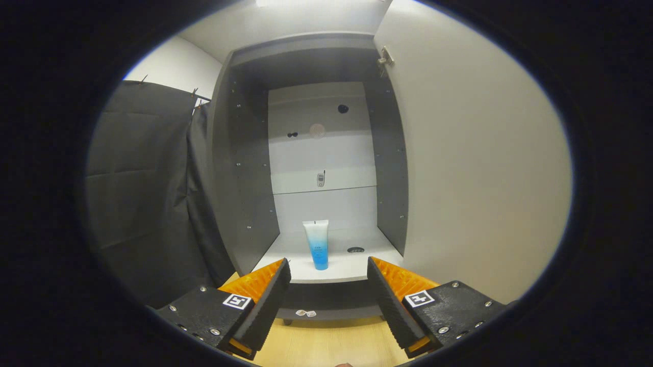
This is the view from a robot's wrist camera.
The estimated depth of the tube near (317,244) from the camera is 31.2 cm.
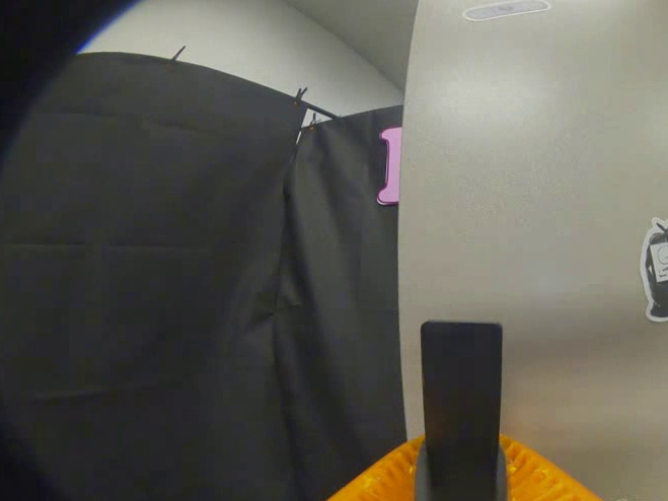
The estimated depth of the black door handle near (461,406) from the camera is 9.7 cm.
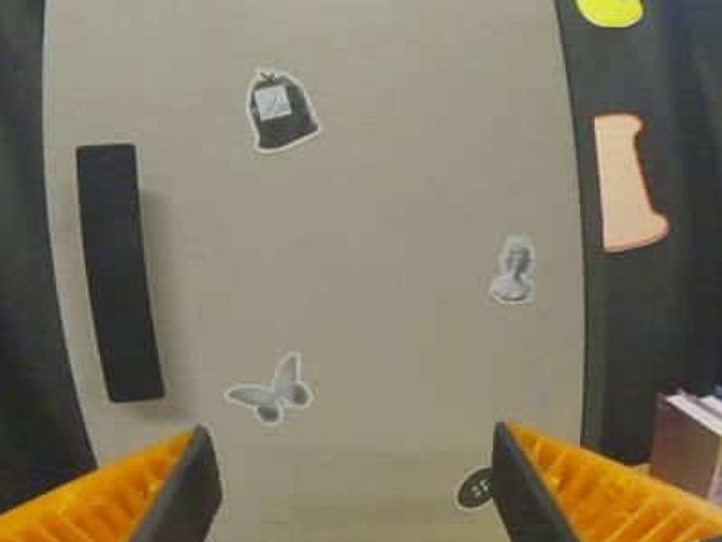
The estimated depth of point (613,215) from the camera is 107.3 cm.
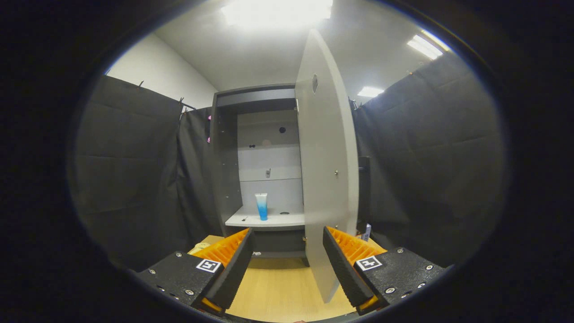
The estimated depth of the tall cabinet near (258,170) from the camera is 79.4 cm.
